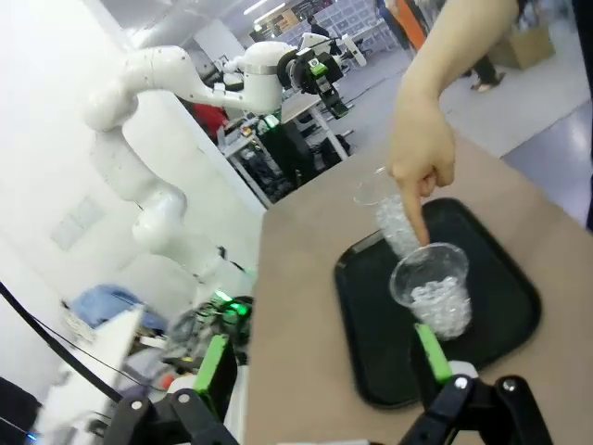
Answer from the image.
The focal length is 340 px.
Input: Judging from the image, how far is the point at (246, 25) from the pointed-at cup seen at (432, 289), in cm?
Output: About 591.7 cm.
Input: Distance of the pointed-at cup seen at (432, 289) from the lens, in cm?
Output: About 36.2 cm.
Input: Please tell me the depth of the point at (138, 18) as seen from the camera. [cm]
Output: About 354.5 cm.
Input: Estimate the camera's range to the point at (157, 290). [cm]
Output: About 241.6 cm.
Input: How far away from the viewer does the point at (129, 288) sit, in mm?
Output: About 2376 mm.
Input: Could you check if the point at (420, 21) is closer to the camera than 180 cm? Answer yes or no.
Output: No.
